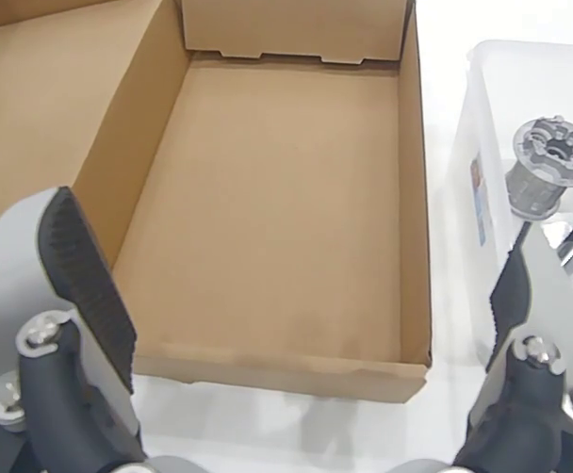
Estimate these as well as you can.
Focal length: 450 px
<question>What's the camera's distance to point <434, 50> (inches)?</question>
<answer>16.8 in</answer>
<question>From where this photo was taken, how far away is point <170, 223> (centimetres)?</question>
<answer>34.2 cm</answer>
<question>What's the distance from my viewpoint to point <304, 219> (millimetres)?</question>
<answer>341 mm</answer>
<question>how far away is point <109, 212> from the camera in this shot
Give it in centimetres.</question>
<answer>31.8 cm</answer>
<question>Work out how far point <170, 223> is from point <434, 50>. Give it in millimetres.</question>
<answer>299 mm</answer>
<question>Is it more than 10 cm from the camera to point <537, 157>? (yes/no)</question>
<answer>yes</answer>
